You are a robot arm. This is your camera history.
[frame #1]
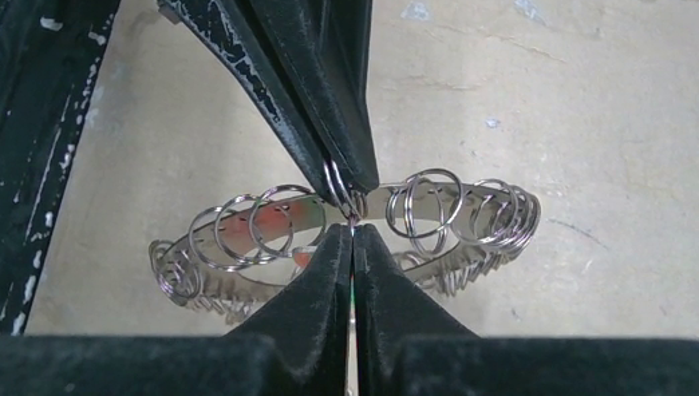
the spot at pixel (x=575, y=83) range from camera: 13.3 inches
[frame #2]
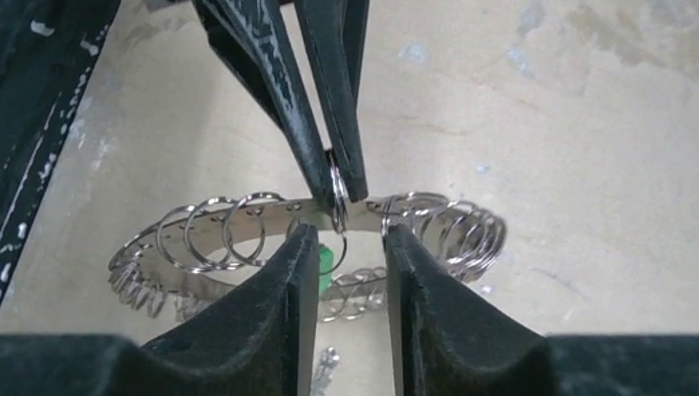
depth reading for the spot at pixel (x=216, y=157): 12.3 inches
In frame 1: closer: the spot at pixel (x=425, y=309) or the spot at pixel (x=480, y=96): The spot at pixel (x=425, y=309)
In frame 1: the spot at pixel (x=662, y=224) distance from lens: 12.2 inches
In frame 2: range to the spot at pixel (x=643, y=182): 13.7 inches
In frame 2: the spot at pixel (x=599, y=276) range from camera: 12.5 inches
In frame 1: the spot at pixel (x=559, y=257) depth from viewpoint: 11.9 inches
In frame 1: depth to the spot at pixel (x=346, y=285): 4.1 inches
